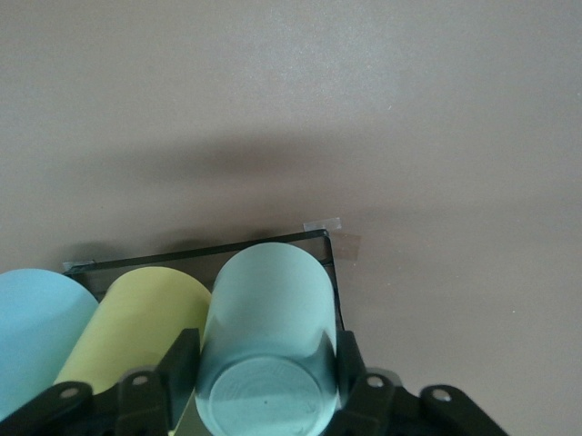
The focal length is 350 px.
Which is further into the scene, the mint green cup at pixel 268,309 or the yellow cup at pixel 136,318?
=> The yellow cup is the farther one.
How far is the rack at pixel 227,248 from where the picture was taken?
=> Maybe 0.292 m.
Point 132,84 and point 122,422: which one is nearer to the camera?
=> Pretty sure it's point 122,422.
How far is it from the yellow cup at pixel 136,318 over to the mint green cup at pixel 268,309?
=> ~0.075 m
